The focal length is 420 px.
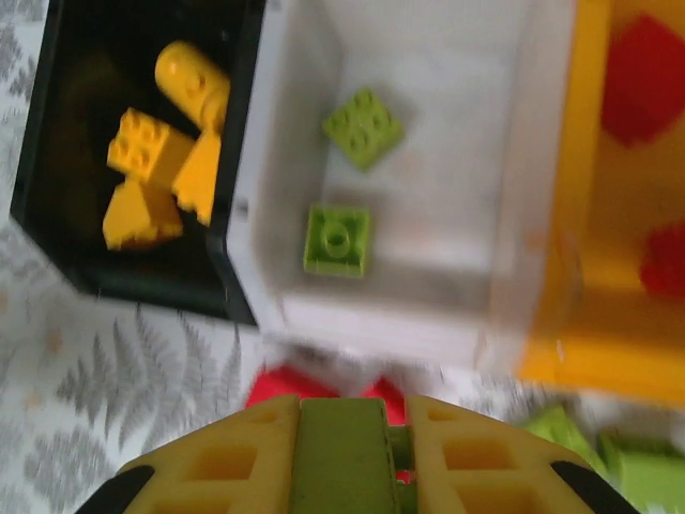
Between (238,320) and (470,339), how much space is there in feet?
0.376

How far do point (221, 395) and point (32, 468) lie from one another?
6.03 inches

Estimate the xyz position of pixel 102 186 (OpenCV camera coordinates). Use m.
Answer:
(-0.142, -0.041, 0.242)

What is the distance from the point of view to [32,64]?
312mm

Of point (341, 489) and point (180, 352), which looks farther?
point (180, 352)

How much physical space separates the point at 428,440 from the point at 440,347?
0.120m

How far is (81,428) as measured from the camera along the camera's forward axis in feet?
0.900

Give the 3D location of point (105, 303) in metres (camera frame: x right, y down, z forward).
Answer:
(-0.161, 0.031, 0.278)

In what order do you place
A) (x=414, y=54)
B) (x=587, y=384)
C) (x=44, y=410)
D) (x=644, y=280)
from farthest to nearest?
(x=44, y=410) → (x=414, y=54) → (x=644, y=280) → (x=587, y=384)

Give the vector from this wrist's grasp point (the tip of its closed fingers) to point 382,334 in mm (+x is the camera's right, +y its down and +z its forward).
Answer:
(16, 0, 99)

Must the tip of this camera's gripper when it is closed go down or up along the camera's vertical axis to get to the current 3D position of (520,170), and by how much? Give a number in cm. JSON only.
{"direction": "up", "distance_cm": 6.7}

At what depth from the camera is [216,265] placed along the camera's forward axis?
0.181m

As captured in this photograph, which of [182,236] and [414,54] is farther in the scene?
[182,236]

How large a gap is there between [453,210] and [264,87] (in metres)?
0.114

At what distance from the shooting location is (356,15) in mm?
210

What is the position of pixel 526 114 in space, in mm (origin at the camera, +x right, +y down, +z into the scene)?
(68, -54, 157)

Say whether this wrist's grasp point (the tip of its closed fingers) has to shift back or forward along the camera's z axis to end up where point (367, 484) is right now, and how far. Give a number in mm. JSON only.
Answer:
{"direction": "back", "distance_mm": 24}

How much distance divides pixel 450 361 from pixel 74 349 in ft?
0.820

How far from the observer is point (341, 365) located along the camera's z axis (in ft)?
0.769

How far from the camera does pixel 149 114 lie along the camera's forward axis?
0.880ft

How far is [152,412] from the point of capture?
262mm

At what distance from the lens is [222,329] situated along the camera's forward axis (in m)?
0.255

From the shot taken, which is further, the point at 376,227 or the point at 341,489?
the point at 376,227

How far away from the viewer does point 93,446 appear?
27.1 centimetres

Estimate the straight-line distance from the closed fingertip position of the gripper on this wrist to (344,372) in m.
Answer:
0.144

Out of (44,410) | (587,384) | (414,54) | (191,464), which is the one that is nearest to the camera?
(191,464)

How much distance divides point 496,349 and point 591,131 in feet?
0.290
